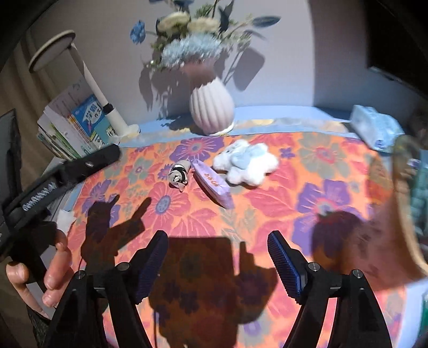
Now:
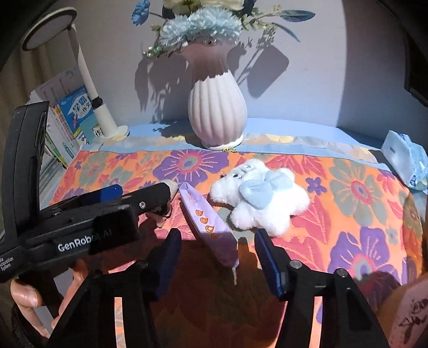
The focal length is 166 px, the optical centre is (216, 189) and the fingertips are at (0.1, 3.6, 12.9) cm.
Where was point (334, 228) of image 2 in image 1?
[301, 180]
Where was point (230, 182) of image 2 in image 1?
[224, 156]
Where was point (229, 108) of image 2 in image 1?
[220, 105]
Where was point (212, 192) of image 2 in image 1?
[214, 163]
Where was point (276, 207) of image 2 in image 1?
[253, 167]
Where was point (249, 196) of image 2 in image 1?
[236, 162]
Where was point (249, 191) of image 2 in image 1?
[236, 159]
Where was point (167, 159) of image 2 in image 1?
[179, 147]
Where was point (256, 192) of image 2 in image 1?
[240, 159]
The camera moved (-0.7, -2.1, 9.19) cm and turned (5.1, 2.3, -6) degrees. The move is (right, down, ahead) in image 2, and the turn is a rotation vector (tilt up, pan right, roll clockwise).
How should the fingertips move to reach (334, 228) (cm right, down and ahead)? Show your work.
Match in image 1: (301, 180)
Lens distortion: too large to triangulate
Depth by eye ≈ 13.8 cm
Right of the camera ≈ 12.5 cm
Down from the camera ≈ 4.1 cm
From the fingertips = (right, down, depth) − fingertips = (12.5, 4.1, 13.8) − (0.1, 3.6, 12.9) = (12.4, 0.5, 0.9) cm
Between the fingers? no
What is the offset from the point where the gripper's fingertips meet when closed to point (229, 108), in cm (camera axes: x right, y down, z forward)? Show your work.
Match in image 1: (220, 105)
Lens distortion: too large to triangulate
Depth by eye ≈ 20.5 cm
Right of the camera ≈ 1.8 cm
Down from the camera ≈ -11.0 cm
From the fingertips = (right, down, depth) − fingertips = (1.8, -11.0, 20.5) − (0.1, 3.6, 12.9) = (1.7, -14.6, 7.6) cm
Between the fingers? no
